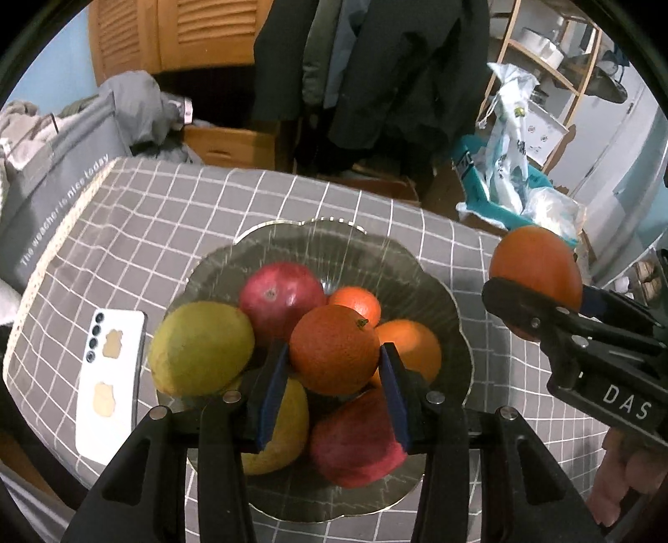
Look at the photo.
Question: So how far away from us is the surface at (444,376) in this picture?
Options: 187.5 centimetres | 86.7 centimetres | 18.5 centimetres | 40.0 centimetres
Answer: 18.5 centimetres

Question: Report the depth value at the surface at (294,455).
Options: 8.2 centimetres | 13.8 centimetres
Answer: 13.8 centimetres

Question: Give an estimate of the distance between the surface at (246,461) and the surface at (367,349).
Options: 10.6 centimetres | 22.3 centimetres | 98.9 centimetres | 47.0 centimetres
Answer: 10.6 centimetres

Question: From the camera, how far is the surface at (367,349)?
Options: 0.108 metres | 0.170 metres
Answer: 0.108 metres

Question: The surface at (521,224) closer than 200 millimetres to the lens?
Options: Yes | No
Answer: No

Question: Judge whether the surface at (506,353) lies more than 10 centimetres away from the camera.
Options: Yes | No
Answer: Yes

